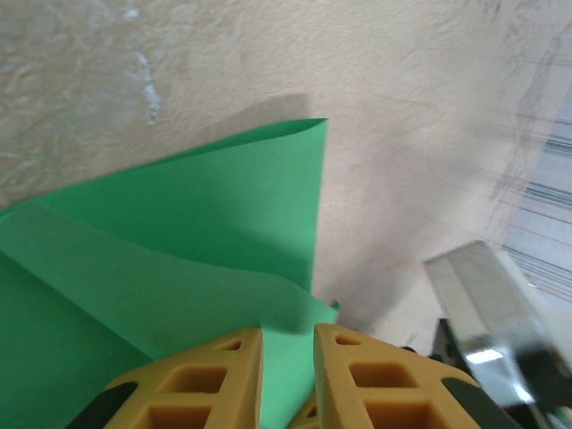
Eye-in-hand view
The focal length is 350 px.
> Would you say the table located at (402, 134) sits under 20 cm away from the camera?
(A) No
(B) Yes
B
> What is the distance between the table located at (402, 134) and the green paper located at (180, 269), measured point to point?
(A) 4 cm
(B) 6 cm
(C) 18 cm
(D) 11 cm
D
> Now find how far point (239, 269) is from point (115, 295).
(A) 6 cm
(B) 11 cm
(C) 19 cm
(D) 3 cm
D
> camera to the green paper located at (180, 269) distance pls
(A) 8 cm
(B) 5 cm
A
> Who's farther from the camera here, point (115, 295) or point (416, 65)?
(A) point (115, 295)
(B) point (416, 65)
B
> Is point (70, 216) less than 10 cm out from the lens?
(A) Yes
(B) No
A
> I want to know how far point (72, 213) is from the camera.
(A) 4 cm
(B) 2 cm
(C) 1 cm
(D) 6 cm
D
